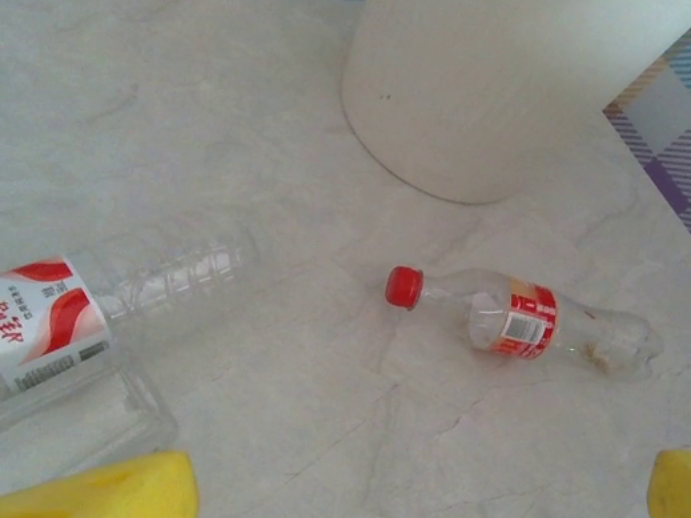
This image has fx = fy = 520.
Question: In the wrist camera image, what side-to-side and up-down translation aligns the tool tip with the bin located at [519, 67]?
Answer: right: 71 mm, up: 47 mm

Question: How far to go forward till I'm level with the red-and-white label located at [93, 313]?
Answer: 164 mm

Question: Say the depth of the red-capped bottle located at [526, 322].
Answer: 395 mm

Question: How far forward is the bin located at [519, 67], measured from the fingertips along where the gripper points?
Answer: 327 mm

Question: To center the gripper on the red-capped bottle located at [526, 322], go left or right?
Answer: right

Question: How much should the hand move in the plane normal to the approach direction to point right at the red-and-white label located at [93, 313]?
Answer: left: 167 mm, down: 59 mm

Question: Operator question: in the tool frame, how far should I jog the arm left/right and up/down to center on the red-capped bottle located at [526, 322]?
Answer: right: 81 mm, down: 129 mm

